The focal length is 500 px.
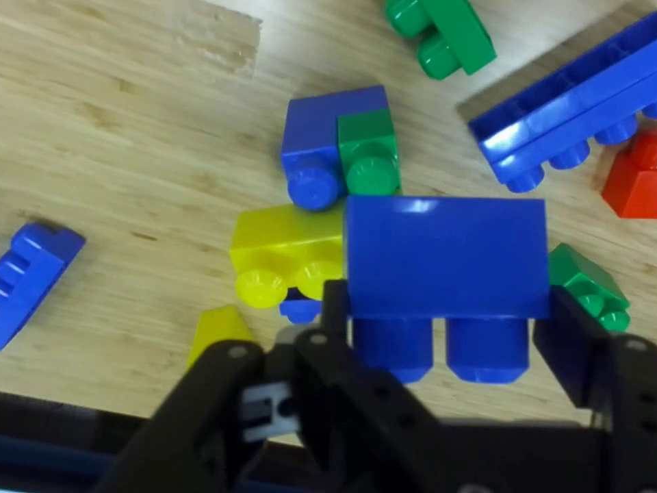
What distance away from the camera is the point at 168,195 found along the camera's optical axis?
14.73 inches

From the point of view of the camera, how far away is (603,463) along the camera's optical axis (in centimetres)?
8.2

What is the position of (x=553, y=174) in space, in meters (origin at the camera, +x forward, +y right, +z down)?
(0.358, 0.164, -0.053)

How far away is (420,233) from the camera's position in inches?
5.91

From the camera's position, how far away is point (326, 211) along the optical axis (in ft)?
0.892

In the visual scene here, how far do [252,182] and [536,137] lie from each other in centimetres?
19.5

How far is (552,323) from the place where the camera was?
14.9 centimetres

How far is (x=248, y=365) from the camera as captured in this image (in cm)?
11.0

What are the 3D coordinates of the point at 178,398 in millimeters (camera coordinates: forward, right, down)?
(100, -29, 30)

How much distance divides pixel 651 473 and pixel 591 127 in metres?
0.278

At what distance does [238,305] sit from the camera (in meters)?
0.439

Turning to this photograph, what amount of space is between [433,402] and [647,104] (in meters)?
0.347

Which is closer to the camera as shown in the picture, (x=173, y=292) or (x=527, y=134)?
(x=527, y=134)

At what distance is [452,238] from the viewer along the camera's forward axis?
5.93 inches

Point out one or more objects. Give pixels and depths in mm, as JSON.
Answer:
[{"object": "small blue block", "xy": [447, 256], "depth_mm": 150}]

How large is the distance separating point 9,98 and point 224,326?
0.711ft

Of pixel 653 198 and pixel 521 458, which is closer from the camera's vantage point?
pixel 521 458

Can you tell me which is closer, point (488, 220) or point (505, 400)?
point (488, 220)
